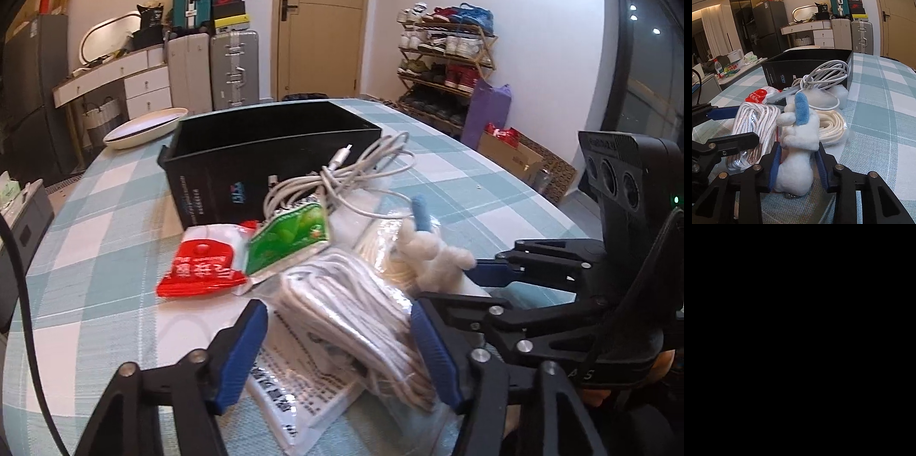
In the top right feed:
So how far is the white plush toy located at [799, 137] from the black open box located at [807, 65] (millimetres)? 132
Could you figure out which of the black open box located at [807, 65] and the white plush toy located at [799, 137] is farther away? black open box
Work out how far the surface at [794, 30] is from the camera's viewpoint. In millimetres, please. 1739
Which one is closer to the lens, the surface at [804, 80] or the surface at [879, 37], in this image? surface at [804, 80]
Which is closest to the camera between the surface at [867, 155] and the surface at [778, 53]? surface at [867, 155]
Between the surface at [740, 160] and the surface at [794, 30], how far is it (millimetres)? 2258
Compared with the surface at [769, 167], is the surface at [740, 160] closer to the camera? Nope.
